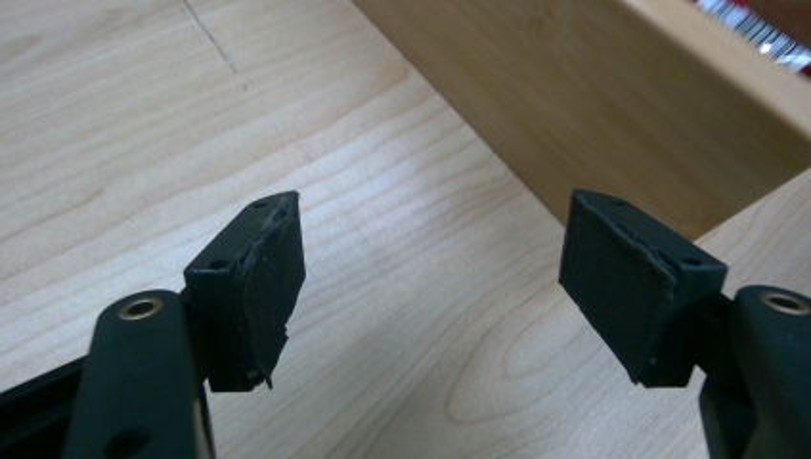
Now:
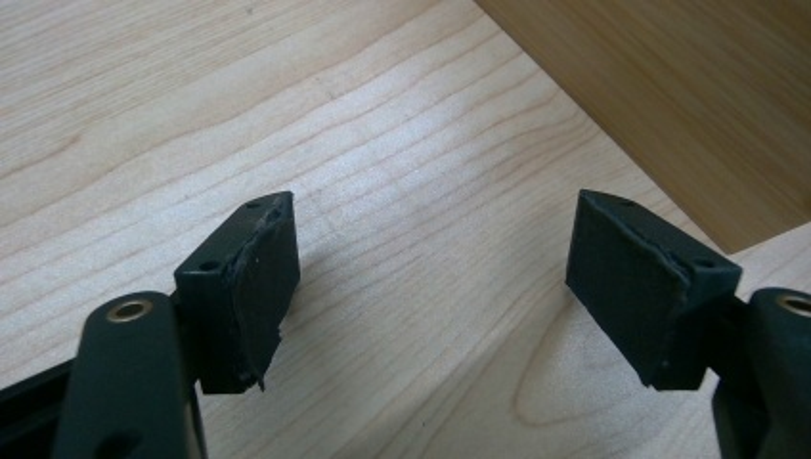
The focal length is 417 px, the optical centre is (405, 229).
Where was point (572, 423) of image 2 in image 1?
[492, 421]
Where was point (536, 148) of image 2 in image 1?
[472, 201]
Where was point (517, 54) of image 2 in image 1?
[460, 126]
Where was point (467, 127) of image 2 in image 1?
[418, 184]
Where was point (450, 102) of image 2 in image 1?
[405, 164]
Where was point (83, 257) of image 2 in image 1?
[102, 288]
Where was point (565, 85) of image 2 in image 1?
[497, 151]
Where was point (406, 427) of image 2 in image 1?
[359, 425]
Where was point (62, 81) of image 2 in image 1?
[89, 144]
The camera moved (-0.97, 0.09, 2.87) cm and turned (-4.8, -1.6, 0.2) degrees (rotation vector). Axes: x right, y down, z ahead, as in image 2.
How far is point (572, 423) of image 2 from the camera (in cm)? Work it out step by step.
In image 1: (492, 421)
Lens distortion: small
With the camera's turn undone = (492, 421) rotated by (4.8, 1.6, -0.2) degrees = (502, 381)
Shift in x = 502 − 572 = -70 px
Pixels from centre = 502 − 405 = 97 px
Depth = (focal length × move right − pixels from centre × move ahead) ÷ shift = (417 × (-0.97) − 97 × 2.87) ÷ (-70) = (-404.49 − 278.39) ÷ (-70) = -682.88 ÷ (-70) = 9.8 cm
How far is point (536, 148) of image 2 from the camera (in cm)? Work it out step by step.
In image 1: (472, 201)
Lens distortion: small
With the camera's turn undone = (472, 201) rotated by (4.8, 1.6, -0.2) degrees = (485, 165)
Shift in x = 485 − 536 = -51 px
Pixels from centre = 485 − 405 = 80 px
Depth = (focal length × move right − pixels from centre × move ahead) ÷ shift = (417 × (-0.97) − 80 × 2.87) ÷ (-51) = (-404.49 − 229.6) ÷ (-51) = -634.09 ÷ (-51) = 12.4 cm
